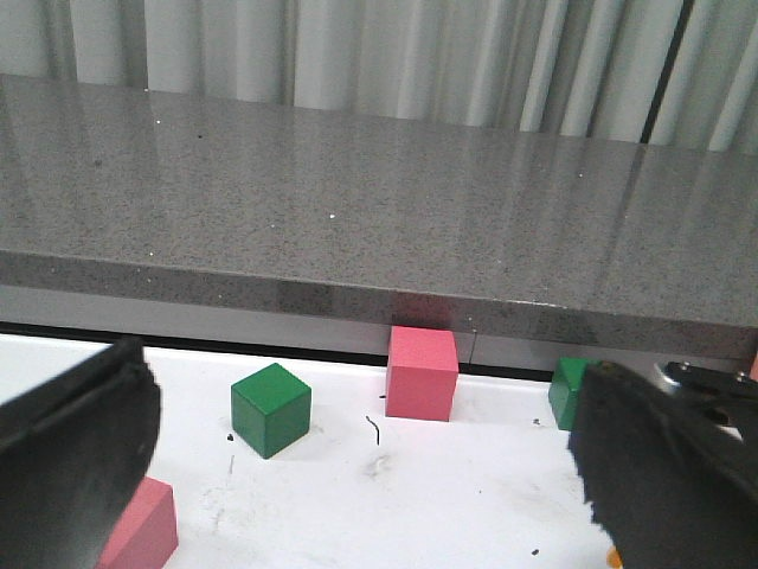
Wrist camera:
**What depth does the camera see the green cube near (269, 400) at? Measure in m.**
~0.47 m

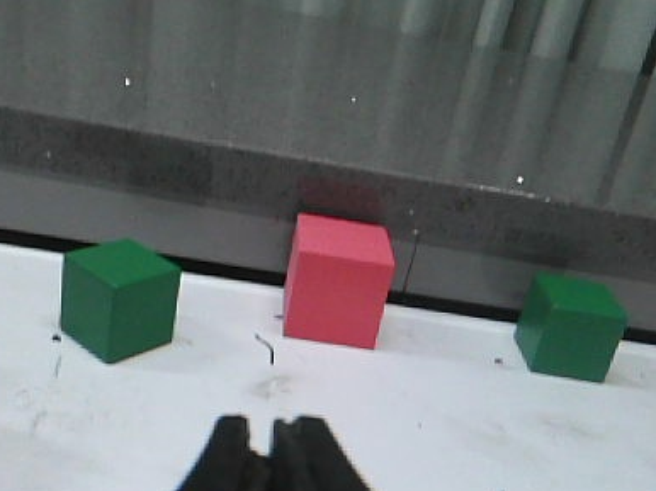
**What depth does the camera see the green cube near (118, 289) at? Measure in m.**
~0.44 m

